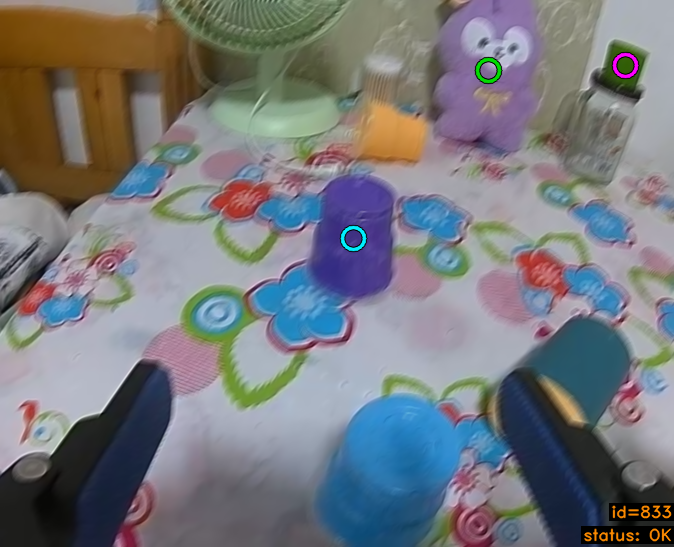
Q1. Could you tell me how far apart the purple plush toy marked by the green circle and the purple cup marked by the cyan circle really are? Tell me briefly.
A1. Around 14 inches, point to point.

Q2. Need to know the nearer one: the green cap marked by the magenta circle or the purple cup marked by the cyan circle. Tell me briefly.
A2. The purple cup is closer to the camera.

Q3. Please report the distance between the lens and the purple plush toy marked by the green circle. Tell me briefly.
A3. 22 inches or so.

